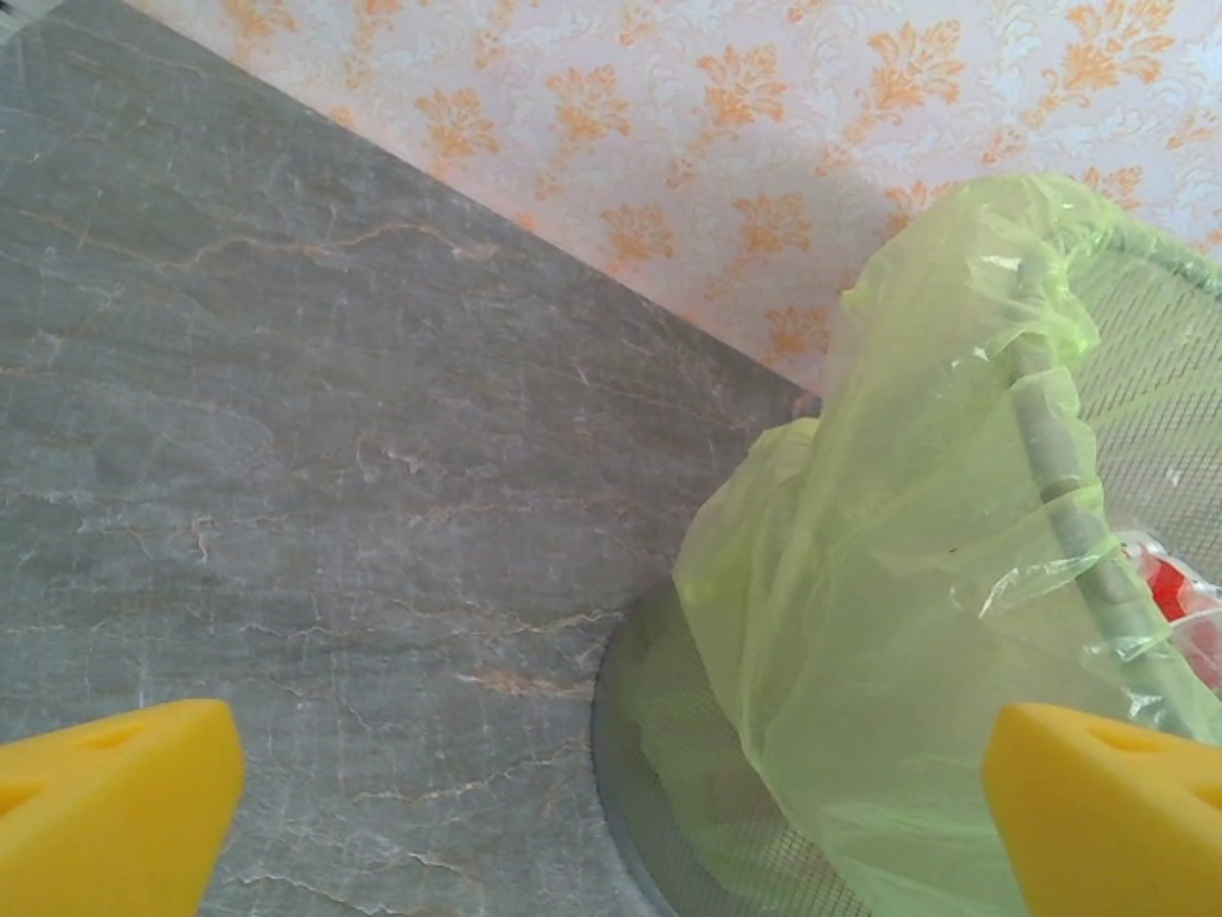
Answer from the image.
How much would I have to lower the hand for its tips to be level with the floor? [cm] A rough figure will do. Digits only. 27
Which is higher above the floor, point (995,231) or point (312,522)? point (995,231)
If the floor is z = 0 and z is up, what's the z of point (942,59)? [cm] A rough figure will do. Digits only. 23
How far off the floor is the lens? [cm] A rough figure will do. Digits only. 36
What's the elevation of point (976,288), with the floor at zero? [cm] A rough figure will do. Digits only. 27
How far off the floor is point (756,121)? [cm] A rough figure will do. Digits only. 15
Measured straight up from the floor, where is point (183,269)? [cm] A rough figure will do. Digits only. 0
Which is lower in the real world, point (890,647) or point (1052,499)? point (890,647)
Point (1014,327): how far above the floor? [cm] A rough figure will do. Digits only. 28
